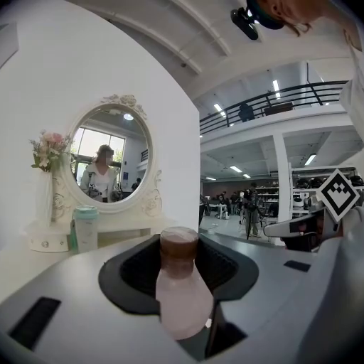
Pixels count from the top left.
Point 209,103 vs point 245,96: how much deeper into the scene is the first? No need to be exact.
My estimate is 88 cm.

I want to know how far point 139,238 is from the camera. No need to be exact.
About 51 cm from the camera.

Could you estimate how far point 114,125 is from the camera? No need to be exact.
Close to 53 cm.

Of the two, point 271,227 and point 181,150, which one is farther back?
Point 181,150 sits farther back.

